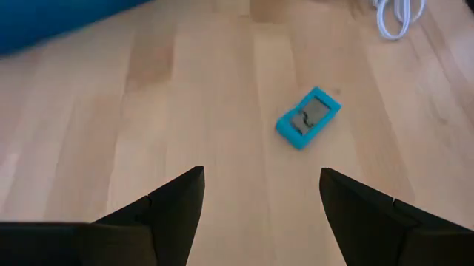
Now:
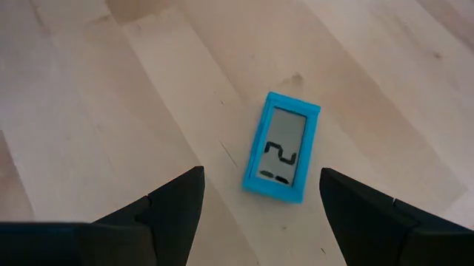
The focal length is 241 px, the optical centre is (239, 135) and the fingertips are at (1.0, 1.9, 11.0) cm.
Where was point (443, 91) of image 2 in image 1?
[434, 144]
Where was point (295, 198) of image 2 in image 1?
[302, 143]
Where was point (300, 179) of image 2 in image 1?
[309, 136]
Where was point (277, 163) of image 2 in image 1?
[301, 122]
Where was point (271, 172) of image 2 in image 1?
[295, 124]
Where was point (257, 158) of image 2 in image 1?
[292, 114]
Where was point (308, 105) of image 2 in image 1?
[334, 102]
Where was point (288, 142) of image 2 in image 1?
[312, 116]
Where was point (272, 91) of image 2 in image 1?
[318, 86]
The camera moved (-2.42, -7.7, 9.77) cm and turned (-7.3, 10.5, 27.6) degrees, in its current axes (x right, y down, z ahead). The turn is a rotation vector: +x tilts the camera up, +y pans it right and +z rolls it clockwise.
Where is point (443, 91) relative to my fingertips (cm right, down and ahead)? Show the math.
In image 1: (434, 144)
Lens distortion: small
With the camera's turn undone = (434, 144) rotated by (7.3, -10.5, -27.6) degrees = (352, 41)
Disparity in x = 352 - 443 = -91 px
Pixels from centre = 352 - 239 = 113 px
Depth = (focal length * move right - pixels from centre * move ahead) / disparity = (241 * (-2.42) - 113 * 9.77) / (-91) = (-583.22 - 1104.01) / (-91) = -1687.23 / (-91) = 18.5 cm
Right of the camera ≈ 15.9 cm
Down from the camera ≈ -3.4 cm
From the fingertips = (right, down, depth) - fingertips = (15.9, -3.4, 18.5) - (1.0, 1.9, 11.0) = (14.9, -5.3, 7.5) cm
Would the fingertips close on that exact spot? no
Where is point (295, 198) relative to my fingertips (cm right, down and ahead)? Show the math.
In image 1: (302, 143)
Lens distortion: small
With the camera's turn undone = (302, 143) rotated by (7.3, -10.5, -27.6) degrees = (248, 94)
Disparity in y = 94 - 198 = -104 px
Pixels from centre = 94 - 135 = -41 px
Depth = (focal length * move down - pixels from centre * move ahead) / disparity = (241 * (-7.7) - (-41) * 9.77) / (-104) = (-1855.7 - (-400.57)) / (-104) = -1455.13 / (-104) = 14.0 cm
Right of the camera = (x - centre x) * depth / focal length = (295 - 239) * 14.0 / 241 = 3.3 cm
Down from the camera = (y - centre y) * depth / focal length = (198 - 135) * 14.0 / 241 = 3.7 cm
From the fingertips = (right, down, depth) - fingertips = (3.3, 3.7, 14.0) - (1.0, 1.9, 11.0) = (2.3, 1.8, 3.0) cm
Would the fingertips close on that exact spot? no
